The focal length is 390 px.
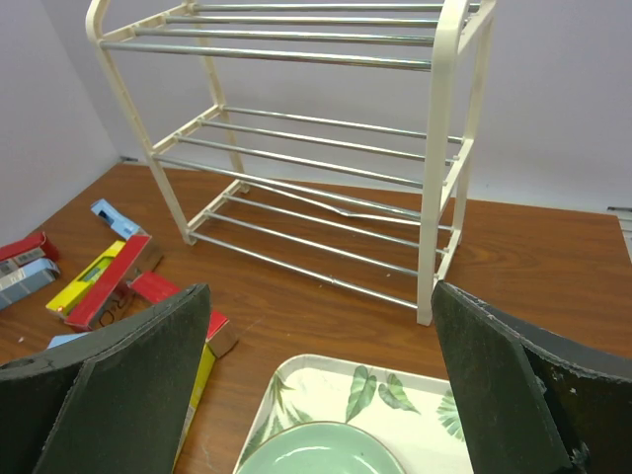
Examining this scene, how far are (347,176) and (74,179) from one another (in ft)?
2.173

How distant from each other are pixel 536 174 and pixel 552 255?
0.172m

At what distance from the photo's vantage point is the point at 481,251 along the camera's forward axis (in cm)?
63.2

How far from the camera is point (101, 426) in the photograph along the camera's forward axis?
0.256 ft

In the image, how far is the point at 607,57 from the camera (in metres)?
0.549

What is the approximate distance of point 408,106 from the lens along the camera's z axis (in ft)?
2.254

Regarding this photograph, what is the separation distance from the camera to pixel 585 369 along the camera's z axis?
65mm

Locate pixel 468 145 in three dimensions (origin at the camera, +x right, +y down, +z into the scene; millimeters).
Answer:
(189, -127, 504)

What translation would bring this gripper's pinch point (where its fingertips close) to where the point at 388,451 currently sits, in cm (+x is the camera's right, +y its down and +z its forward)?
(6.9, 19.9, 25.2)

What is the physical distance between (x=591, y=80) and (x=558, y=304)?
13.35 inches

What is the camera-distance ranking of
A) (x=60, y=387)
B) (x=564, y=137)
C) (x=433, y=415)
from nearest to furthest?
(x=60, y=387) → (x=433, y=415) → (x=564, y=137)

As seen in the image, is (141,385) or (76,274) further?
(76,274)

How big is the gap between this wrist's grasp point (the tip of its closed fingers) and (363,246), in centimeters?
52.7

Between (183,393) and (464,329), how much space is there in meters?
0.089

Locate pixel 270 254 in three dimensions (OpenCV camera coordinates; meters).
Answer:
(-0.094, 0.020, 0.684)

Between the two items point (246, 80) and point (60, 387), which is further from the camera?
point (246, 80)

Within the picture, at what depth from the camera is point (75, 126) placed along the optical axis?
35.89 inches

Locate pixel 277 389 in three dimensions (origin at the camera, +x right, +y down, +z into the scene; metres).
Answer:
(-0.058, 0.185, 0.490)

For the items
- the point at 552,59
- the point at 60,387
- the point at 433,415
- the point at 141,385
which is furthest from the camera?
the point at 552,59

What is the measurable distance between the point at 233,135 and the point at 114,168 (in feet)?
1.298

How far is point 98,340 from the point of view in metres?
0.089

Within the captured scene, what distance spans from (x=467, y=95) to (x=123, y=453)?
680 millimetres

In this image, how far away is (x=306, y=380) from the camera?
0.499 meters

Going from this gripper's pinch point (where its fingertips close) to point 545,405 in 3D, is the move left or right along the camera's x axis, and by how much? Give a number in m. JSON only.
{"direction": "right", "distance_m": 0.044}

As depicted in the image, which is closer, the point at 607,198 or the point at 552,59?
the point at 552,59

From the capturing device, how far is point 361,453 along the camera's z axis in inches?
16.20

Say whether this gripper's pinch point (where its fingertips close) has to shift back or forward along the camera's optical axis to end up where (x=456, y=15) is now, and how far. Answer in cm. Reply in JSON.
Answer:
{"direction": "forward", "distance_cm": 14.0}
